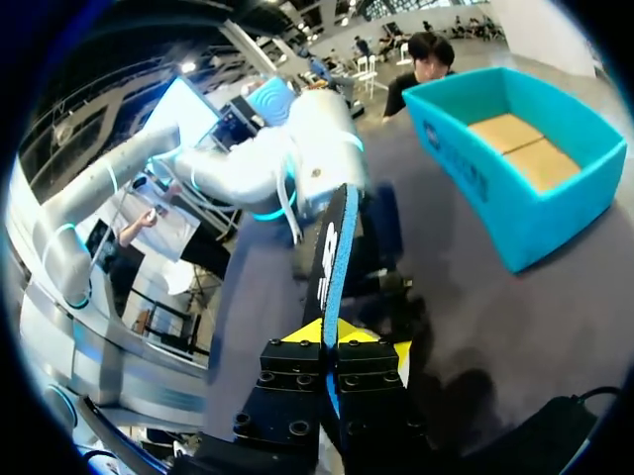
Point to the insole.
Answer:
(333,247)

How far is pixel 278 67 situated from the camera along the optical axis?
4328 millimetres

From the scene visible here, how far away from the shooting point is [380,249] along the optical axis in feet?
1.096

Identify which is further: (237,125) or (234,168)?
(237,125)

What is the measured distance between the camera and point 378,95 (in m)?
3.056

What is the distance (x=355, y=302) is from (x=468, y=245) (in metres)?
0.188

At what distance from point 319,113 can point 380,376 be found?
0.952 ft

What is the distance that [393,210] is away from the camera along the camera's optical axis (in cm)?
36.6

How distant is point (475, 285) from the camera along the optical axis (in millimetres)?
217

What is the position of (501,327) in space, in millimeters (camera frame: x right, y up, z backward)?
(202, -99, -169)

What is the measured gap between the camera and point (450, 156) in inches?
10.94

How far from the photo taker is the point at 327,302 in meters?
0.099

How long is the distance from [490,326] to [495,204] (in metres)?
0.144

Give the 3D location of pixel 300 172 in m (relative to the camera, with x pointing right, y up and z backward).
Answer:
(-0.037, 0.086, -0.240)

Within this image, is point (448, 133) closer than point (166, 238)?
Yes

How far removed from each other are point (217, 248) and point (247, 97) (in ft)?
7.811

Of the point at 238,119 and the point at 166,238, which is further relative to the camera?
the point at 238,119

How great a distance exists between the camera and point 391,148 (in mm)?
480
